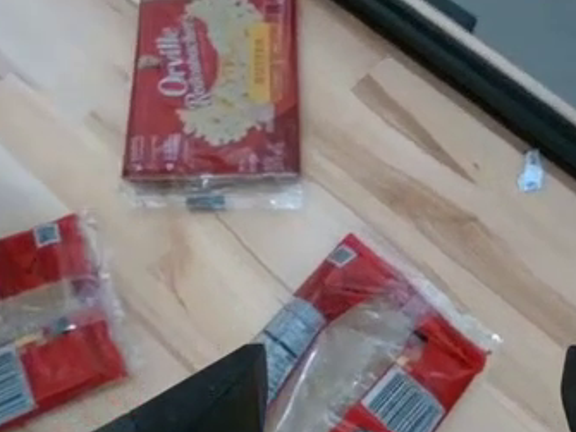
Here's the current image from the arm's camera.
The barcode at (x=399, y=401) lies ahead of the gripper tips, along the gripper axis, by 154 mm.
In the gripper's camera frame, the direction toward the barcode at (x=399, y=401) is down.
